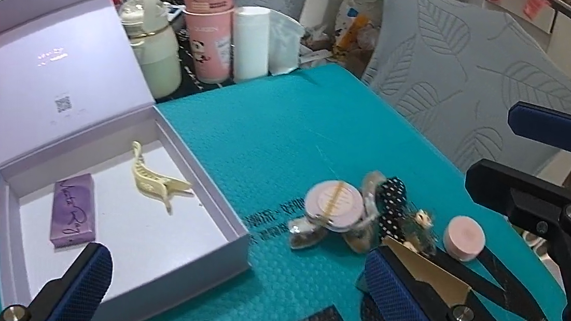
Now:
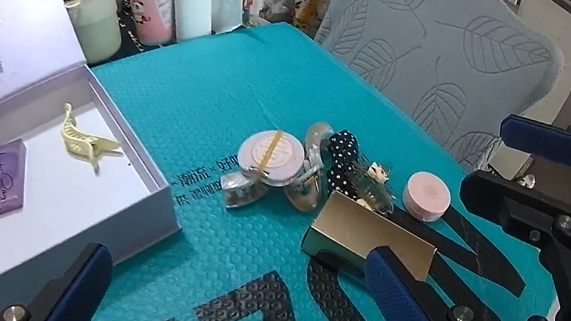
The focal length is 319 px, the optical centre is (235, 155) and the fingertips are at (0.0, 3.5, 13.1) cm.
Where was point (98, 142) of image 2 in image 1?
[170, 183]
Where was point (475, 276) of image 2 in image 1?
[502, 310]
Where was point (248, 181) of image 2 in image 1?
[313, 227]
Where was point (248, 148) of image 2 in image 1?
[313, 197]
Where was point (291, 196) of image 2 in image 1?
[348, 240]
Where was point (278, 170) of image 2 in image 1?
[341, 218]
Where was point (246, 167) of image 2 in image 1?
[312, 214]
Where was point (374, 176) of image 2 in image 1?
[420, 222]
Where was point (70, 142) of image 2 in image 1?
[141, 181]
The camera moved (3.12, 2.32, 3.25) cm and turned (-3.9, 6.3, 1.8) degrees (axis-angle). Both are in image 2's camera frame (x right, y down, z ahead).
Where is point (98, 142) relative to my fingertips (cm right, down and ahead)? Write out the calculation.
Same point in image 1: (170, 183)
Lens distortion: too large to triangulate
Depth ~ 30.4 cm
Right of the camera ~ -13.9 cm
Down from the camera ~ -1.4 cm
From the fingertips = (right, down, depth) - fingertips = (-13.9, -1.4, 30.4) - (0.0, 3.5, 13.1) = (-13.9, -4.9, 17.3) cm
Between the fingers? no
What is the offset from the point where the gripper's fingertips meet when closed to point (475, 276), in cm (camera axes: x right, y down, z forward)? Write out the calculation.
Same point in image 1: (502, 310)
Lens distortion: too large to triangulate
Depth ~ 21.9 cm
Right of the camera ~ 22.5 cm
Down from the camera ~ 11.3 cm
From the fingertips = (right, down, depth) - fingertips = (22.5, 11.3, 21.9) - (0.0, 3.5, 13.1) = (22.5, 7.8, 8.8) cm
Between the fingers? no
